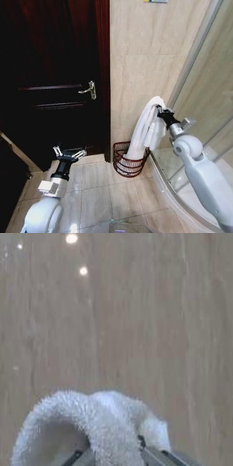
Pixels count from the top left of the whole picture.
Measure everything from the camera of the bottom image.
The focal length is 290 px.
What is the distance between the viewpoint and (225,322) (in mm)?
403

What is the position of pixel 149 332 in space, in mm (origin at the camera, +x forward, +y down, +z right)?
(401, -17, 44)

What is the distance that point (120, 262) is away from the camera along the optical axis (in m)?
0.405

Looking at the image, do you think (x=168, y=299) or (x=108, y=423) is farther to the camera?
(x=168, y=299)

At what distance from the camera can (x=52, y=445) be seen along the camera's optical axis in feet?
0.593

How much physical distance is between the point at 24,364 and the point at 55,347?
4.6cm

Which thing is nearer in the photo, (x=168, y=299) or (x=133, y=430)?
(x=133, y=430)

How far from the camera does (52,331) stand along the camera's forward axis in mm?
399

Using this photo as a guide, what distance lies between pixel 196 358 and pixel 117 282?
13.3cm

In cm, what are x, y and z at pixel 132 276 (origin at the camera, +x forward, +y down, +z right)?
(40.4, -7.6, 2.1)

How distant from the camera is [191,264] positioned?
0.406m

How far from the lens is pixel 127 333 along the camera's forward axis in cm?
40.0

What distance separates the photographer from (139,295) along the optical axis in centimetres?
40.3

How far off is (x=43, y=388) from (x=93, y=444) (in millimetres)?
252

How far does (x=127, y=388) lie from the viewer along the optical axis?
396mm

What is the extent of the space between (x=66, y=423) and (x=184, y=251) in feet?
0.968

